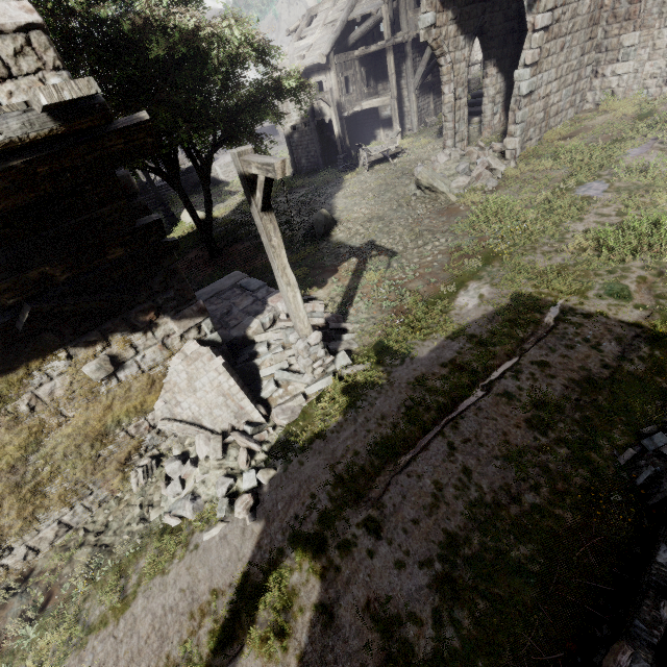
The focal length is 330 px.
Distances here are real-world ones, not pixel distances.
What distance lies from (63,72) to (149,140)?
195cm

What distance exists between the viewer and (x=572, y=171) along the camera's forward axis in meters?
11.1

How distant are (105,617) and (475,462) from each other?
6.16m

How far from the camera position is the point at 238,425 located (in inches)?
276

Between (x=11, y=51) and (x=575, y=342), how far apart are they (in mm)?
9567

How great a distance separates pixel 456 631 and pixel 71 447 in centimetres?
676

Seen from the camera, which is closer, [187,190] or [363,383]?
[363,383]

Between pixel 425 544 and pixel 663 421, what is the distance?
395cm

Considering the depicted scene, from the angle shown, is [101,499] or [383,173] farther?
[383,173]

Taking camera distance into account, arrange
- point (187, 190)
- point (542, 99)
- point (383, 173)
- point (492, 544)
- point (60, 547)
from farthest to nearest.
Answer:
point (187, 190) > point (383, 173) > point (542, 99) > point (60, 547) > point (492, 544)

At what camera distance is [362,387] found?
22.5 ft

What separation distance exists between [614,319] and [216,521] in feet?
26.8

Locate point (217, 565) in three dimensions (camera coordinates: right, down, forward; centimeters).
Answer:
(-181, 360, 518)

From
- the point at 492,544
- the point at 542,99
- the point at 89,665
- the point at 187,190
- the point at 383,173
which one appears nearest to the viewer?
the point at 492,544

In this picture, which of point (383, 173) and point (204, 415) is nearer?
point (204, 415)

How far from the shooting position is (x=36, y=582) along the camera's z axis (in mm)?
6051

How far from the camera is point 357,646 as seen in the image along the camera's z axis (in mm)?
4020

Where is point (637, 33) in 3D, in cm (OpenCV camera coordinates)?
(1115, -1100, 1224)

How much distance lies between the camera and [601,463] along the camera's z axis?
15.6ft

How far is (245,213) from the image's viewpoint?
2061 cm

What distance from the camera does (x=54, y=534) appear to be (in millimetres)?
6410

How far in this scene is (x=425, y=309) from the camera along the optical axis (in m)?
8.35

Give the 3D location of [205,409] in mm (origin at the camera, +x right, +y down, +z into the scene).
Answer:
(-2659, 1574, 6945)
